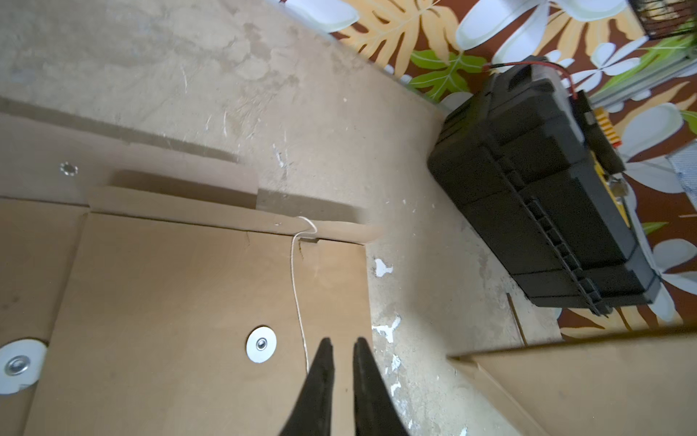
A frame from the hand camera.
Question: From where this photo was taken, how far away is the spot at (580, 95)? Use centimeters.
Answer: Depth: 35.4 cm.

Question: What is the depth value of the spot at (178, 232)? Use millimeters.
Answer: The camera is 185 mm from the spot at (178, 232).

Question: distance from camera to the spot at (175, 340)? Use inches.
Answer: The depth is 6.6 in.

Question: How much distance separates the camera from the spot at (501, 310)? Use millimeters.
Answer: 439 mm from the camera.

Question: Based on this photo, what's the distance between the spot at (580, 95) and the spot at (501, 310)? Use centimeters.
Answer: That's roughly 34.1 cm.

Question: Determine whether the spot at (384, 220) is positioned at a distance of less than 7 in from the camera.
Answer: No.

